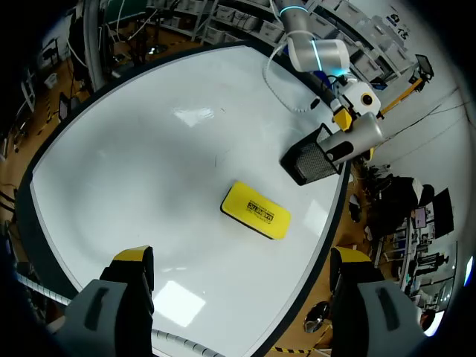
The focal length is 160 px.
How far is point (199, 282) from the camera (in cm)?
18.7
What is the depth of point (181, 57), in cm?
33.1
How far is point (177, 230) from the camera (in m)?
0.202
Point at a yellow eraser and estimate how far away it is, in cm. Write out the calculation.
Location: (243, 204)
Edges: (249, 227), (265, 198)
Apparent span = sqrt((265 - 249)**2 + (227 - 198)**2) = 33 px
Actual span ~ 4.9 cm
Distance = focal length * actual span / apparent span = 160 * 4.9 / 33 = 23.8 cm
